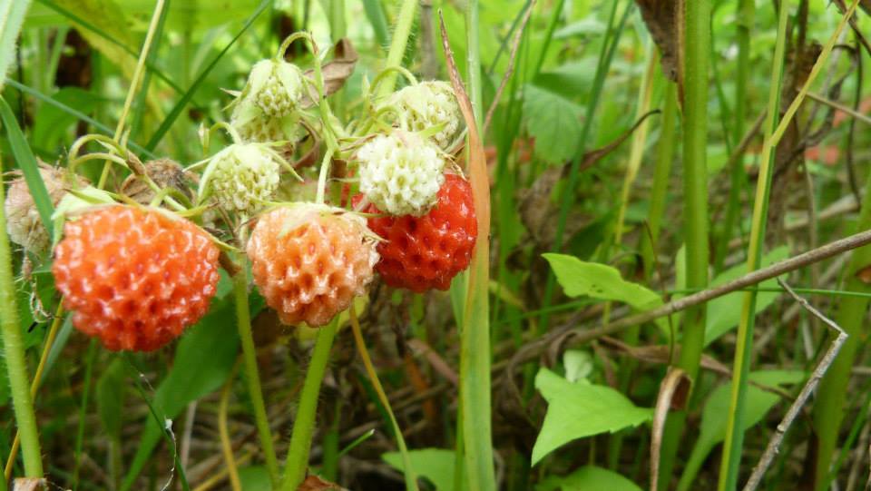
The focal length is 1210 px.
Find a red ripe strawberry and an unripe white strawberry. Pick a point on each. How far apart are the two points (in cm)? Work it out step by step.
Red ripe strawberry: at (135, 276), depth ≈ 11.2 cm
Unripe white strawberry: at (401, 172), depth ≈ 11.6 cm
Difference across the image ≈ 2.6 cm
Depth difference = 11.6 − 11.2 = 0.4 cm
Distance = √(difference across the image² + depth difference²) = √(2.6² + 0.4²) = 2.6 cm
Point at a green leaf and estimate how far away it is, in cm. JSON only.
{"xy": [722, 407], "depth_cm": 16.3}
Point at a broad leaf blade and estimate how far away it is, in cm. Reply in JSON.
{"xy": [192, 374], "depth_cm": 15.7}
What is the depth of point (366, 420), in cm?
19.7
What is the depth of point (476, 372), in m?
0.139
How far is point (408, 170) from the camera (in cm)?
11.6
